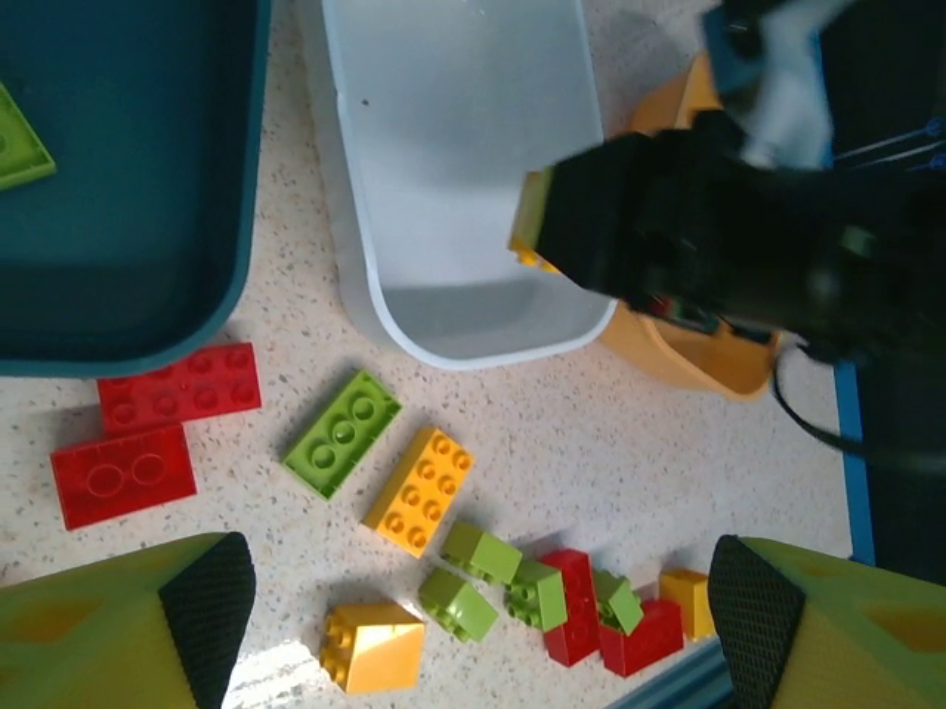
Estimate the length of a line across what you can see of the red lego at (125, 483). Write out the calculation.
True size ≈ 3.1 cm
Edge pixels: (115, 438), (132, 512)
Size in the image = sqrt((132 - 115)^2 + (512 - 438)^2) = 76 px
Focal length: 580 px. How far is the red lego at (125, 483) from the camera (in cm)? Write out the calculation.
Distance = focal length * true size / size in the image = 580 * 3.1 / 76 = 23.7 cm
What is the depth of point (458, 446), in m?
0.326
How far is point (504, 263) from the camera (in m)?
0.372
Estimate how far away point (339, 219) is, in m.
0.285
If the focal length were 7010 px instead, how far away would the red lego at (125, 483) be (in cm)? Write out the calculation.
Distance = focal length * true size / size in the image = 7010 * 3.1 / 76 = 285.9 cm
